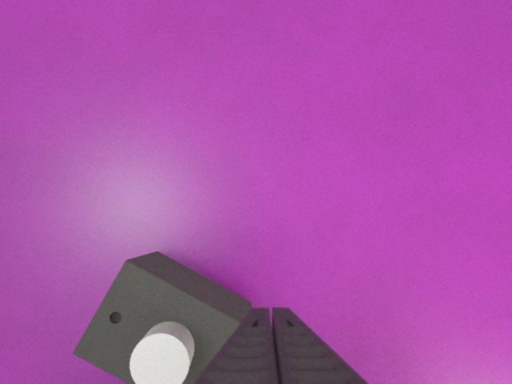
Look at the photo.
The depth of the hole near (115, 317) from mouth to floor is 4 millimeters.
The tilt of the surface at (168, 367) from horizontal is 0 deg.
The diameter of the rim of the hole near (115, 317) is 6 millimeters.
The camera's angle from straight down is 6 deg.
